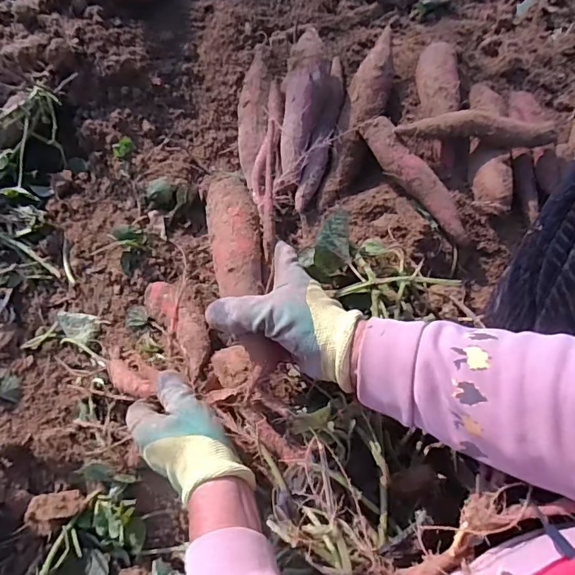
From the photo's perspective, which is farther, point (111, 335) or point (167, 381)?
point (111, 335)

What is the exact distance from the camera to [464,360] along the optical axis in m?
0.321

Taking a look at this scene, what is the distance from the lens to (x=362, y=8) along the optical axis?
748 millimetres

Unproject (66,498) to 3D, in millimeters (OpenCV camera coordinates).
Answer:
(-266, 254, 563)

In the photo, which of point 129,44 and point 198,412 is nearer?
point 198,412

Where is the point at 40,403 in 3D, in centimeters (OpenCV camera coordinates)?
(-30.9, 14.5, 58.5)

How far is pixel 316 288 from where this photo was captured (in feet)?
1.329

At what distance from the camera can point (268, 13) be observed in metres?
0.730

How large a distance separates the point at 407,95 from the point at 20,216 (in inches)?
22.90

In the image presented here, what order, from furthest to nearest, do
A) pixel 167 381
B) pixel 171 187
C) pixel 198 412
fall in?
pixel 171 187 → pixel 167 381 → pixel 198 412

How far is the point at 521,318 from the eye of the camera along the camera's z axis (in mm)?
389

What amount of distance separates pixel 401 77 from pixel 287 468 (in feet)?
1.888

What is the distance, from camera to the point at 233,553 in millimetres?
328

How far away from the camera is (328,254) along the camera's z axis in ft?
1.697

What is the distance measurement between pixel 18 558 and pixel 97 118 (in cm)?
57.5

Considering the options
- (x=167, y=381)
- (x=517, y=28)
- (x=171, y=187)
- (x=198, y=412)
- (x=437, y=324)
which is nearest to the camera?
(x=437, y=324)

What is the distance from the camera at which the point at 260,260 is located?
0.433 metres

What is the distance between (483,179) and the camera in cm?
60.3

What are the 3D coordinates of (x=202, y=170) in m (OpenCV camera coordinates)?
(-0.121, -0.165, 0.663)

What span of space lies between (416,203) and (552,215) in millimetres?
284

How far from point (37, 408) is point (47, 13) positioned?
0.553m

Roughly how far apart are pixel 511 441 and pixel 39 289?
0.606 m

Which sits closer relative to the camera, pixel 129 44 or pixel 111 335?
pixel 111 335
